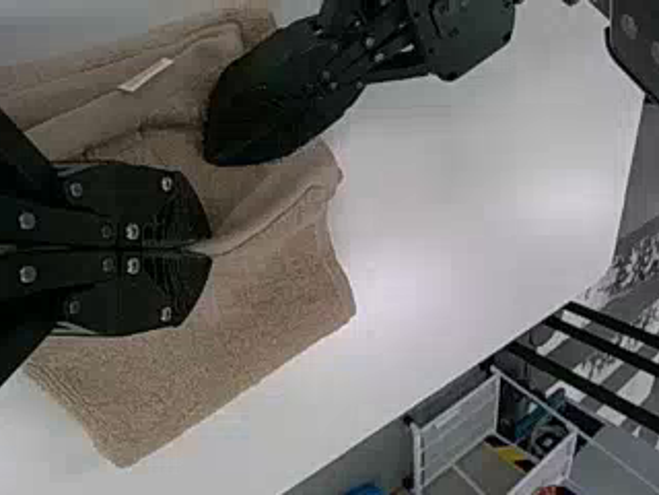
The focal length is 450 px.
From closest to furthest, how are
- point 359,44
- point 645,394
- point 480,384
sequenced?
point 359,44 < point 480,384 < point 645,394

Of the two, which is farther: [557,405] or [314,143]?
[557,405]

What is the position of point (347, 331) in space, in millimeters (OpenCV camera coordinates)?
(16, 72, 388)

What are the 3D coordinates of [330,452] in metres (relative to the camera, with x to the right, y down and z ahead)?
(0.001, 0.192, 0.418)

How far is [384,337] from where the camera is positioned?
41.5 centimetres

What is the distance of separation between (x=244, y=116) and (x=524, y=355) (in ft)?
6.95

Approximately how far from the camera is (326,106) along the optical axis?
0.25 metres

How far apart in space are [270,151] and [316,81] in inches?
1.97

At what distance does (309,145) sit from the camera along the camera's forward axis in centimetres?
30.4

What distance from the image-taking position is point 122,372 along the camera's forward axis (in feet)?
0.88

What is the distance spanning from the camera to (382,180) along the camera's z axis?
0.36 meters

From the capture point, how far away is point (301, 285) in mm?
315

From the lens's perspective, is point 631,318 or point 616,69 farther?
point 631,318

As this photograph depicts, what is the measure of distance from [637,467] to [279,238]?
2567 millimetres

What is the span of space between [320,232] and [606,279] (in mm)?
2936

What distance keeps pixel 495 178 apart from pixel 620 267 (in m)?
2.87

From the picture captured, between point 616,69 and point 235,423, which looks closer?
point 235,423

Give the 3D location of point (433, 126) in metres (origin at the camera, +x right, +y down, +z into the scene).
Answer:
(0.088, -0.102, 0.372)

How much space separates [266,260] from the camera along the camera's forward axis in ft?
0.98

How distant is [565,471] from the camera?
182.2 cm

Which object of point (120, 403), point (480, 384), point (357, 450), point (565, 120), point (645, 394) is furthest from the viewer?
point (645, 394)

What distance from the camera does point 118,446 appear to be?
273mm

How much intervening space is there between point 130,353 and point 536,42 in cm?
43.0
